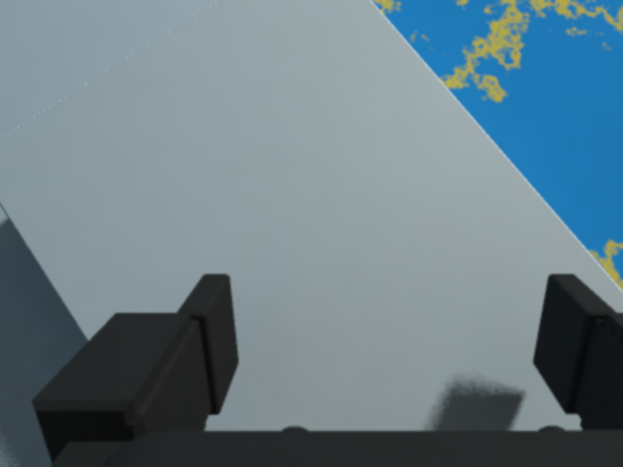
[request] I'd like to know the distance between the spot at (x=182, y=269) and the spot at (x=471, y=143). Use cm. Return JSON.
[reply] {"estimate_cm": 9.3}
[request] I'd like the distance from the camera to the box located at (x=304, y=219). Use cm. Return JSON.
[reply] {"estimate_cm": 12.6}
[request] What is the distance between the camera and the spot at (x=471, y=143) (cm)? Return JSON.
[reply] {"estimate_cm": 12.8}
[request] What's the distance from my viewpoint to the spot at (x=86, y=205) (cm)? Return JSON.
[reply] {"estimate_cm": 13.1}
[request] Assess if the spot at (x=21, y=209) is at a larger distance from the camera than the spot at (x=49, y=60). Return JSON.
[reply] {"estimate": false}
[request] Which of the spot at (x=3, y=446) and the spot at (x=182, y=269) is at the front, depth-wise? Return JSON.
[reply] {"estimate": "spot at (x=182, y=269)"}
[request] How far away from the viewer does the spot at (x=327, y=83) sit (cm)? Return JSON.
[reply] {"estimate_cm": 13.4}
[request] Determine the distance from the spot at (x=327, y=83) to the box located at (x=304, y=219). Use cm. Return JSON.
[reply] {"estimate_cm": 4.4}
